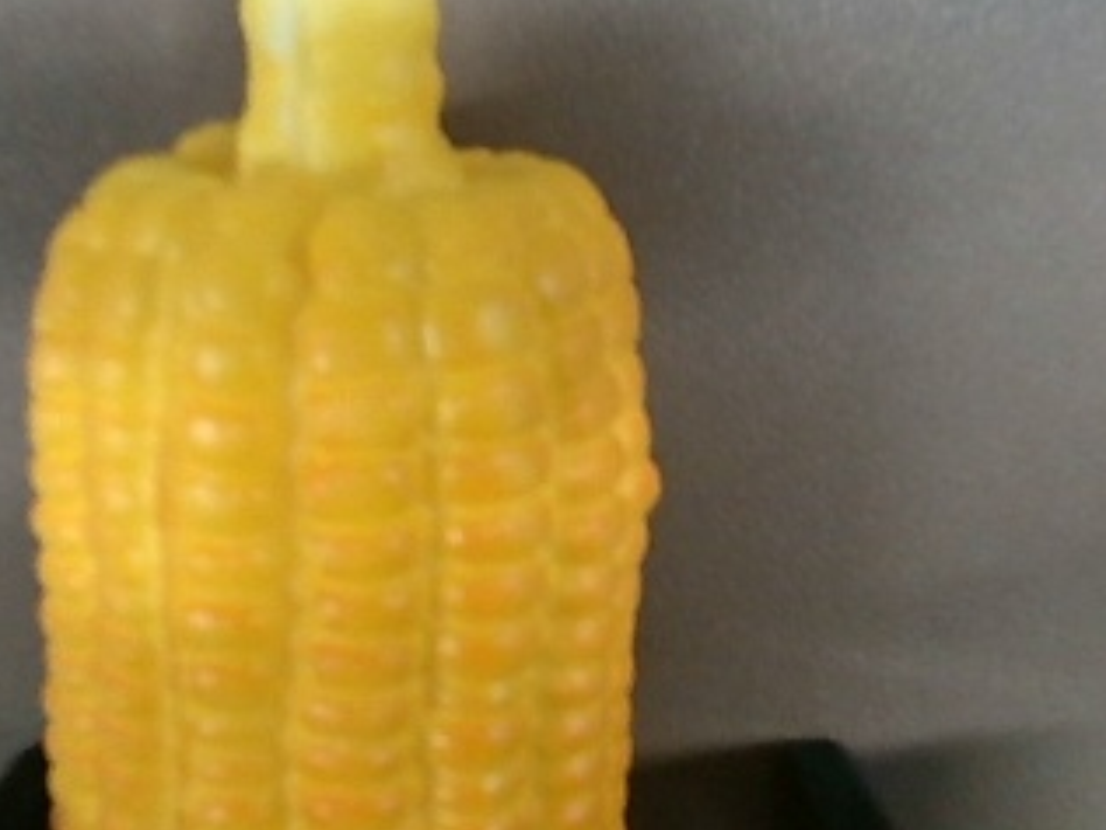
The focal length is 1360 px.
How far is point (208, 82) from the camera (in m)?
0.13
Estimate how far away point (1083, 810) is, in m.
0.14
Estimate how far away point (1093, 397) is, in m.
0.13
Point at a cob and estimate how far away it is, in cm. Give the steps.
Location: (341, 555)
Endpoints: (29, 422), (649, 422)
Size in pixels = 649 - 29 = 620 px
Real size ≈ 5.0 cm
Distance = focal length × real size / size in pixels = 1360 × 5.0 / 620 = 11.0 cm
